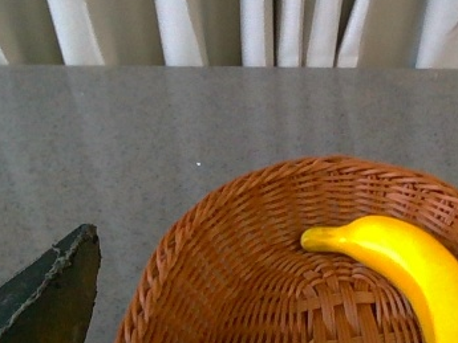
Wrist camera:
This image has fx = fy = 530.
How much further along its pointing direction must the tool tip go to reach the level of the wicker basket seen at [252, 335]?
About 5.8 inches
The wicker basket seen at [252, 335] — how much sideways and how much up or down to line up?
Left by 0.9 inches and down by 8.5 inches
